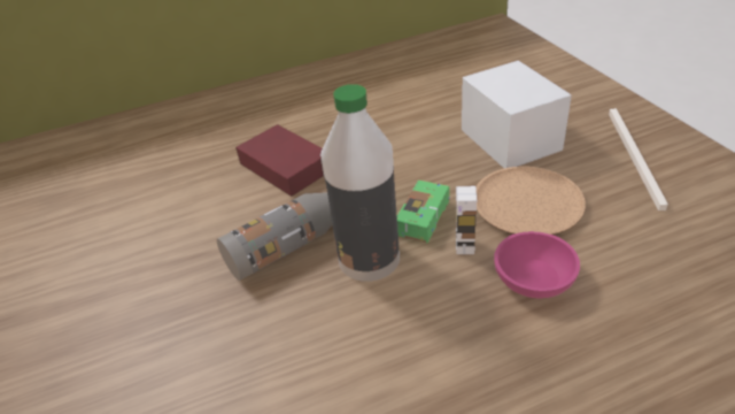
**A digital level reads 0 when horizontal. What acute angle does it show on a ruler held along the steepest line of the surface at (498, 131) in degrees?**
90 deg.

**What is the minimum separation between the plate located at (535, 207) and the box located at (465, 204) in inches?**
1 inch.

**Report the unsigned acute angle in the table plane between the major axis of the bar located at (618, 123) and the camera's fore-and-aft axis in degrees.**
7 deg.

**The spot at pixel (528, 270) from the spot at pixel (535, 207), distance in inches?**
4 inches.

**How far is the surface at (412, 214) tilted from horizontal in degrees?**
0 deg.

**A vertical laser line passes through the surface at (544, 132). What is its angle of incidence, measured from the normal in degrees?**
90 deg.

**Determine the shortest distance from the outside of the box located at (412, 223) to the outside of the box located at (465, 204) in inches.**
1 inch.

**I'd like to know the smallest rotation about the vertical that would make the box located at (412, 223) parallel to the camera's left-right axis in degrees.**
66 deg.

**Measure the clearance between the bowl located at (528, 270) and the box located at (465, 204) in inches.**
1 inch.

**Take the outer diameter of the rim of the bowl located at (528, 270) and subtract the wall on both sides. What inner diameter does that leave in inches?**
3 inches.

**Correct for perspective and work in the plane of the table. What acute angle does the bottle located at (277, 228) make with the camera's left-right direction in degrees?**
37 deg.

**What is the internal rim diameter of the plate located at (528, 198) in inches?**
5 inches.

